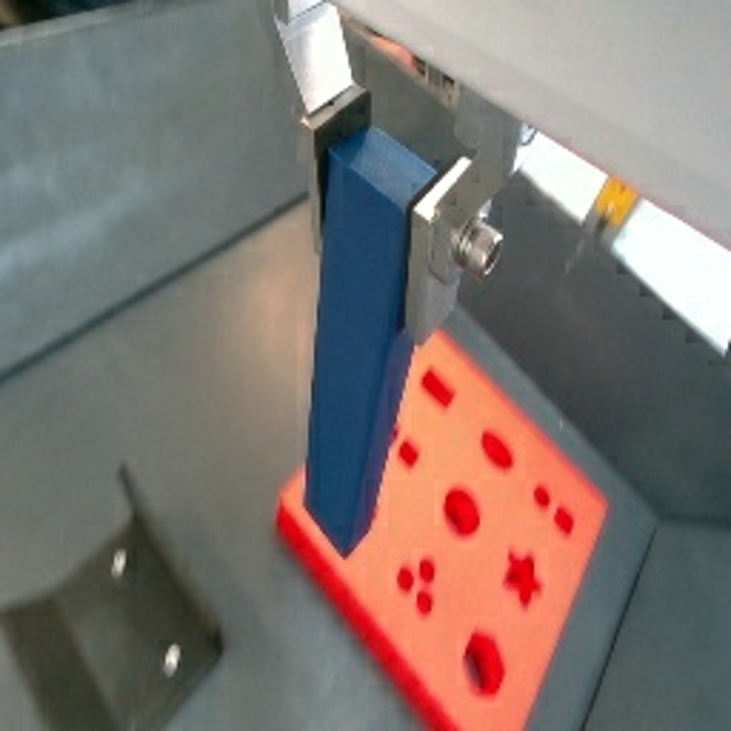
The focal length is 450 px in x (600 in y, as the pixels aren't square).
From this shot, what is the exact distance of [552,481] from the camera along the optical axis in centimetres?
43.8

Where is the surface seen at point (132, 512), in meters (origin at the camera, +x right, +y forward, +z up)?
(-0.199, 0.393, -0.098)

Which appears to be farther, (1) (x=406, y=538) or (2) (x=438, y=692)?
(1) (x=406, y=538)

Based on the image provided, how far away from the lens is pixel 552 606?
380 millimetres

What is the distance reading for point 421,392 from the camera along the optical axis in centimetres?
45.5

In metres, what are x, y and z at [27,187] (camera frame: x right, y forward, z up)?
(-0.320, 0.428, 0.130)

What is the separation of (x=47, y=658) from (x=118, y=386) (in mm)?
193

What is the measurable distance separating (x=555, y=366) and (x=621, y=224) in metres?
0.14

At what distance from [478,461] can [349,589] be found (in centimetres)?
15.9

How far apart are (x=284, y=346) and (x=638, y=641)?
0.41m

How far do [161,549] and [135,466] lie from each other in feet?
0.34

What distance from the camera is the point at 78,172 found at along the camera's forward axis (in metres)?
0.46

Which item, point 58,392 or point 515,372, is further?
point 515,372

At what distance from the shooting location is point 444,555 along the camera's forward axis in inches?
15.04

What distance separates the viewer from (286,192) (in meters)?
0.61

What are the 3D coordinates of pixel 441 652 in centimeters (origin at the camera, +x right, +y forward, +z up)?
(6.5, 34.6, -16.8)

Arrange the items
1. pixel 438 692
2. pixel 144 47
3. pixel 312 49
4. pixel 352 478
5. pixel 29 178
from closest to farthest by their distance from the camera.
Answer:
pixel 312 49, pixel 352 478, pixel 438 692, pixel 29 178, pixel 144 47

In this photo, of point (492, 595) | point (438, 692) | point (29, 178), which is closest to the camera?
point (438, 692)

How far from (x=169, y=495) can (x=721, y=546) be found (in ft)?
1.77

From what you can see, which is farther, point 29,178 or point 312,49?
point 29,178

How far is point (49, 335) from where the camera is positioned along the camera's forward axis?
0.45 metres

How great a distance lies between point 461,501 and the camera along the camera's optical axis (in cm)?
42.3

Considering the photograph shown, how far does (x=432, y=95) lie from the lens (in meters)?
0.54
